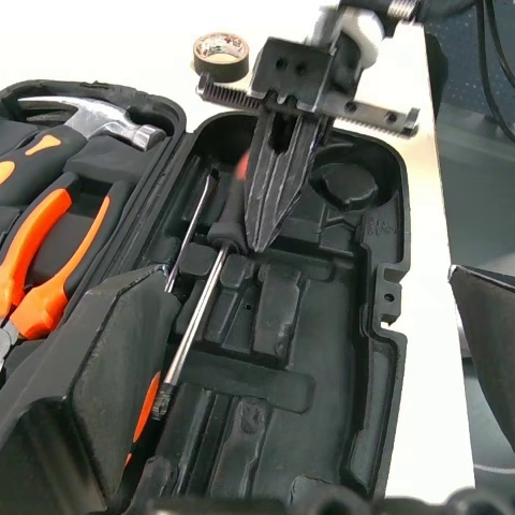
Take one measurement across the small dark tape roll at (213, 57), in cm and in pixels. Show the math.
Physical size: about 4.5 cm
Opposite edges: (193, 57), (248, 57)
Size in the image = 248 - 193 = 55 px
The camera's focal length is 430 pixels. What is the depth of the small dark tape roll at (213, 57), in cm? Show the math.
Distance from the camera = focal length * physical size / size in the image = 430 * 4.5 / 55 = 35.2 cm
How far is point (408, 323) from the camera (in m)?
0.229
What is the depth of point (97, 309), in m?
0.073
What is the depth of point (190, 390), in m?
0.192
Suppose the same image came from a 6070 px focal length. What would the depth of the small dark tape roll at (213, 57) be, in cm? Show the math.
Distance from the camera = focal length * physical size / size in the image = 6070 * 4.5 / 55 = 496.6 cm
